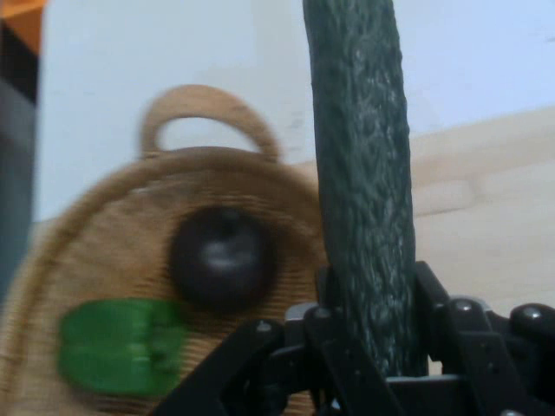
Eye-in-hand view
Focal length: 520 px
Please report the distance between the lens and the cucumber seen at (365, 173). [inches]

6.2 in

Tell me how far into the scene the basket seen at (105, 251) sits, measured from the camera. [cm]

38.3 cm

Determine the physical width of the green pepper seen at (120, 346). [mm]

83 mm

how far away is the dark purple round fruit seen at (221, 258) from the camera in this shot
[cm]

34.8 cm

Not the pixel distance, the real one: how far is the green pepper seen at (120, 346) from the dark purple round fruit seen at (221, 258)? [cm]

8.6 cm

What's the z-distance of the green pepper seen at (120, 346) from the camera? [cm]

34.4 cm

